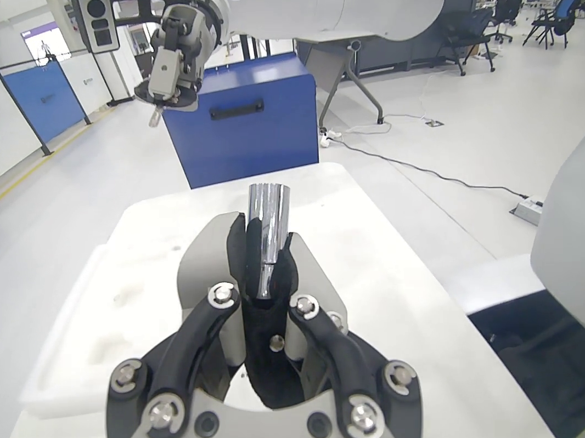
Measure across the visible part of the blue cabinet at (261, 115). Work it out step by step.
Actual size ≈ 40.1 cm
Edge pixels: (170, 135), (315, 104)
Apparent size = √((315 - 170)² + (135 - 104)²) = 148 px
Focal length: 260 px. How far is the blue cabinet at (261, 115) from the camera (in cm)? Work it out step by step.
Depth = focal length · actual size / apparent size = 260 · 40.1 / 148 = 70.4 cm
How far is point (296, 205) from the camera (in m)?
0.581
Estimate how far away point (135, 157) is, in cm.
283.4
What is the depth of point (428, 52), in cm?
355.9
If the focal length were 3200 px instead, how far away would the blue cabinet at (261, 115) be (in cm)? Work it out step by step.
Depth = focal length · actual size / apparent size = 3200 · 40.1 / 148 = 867.0 cm
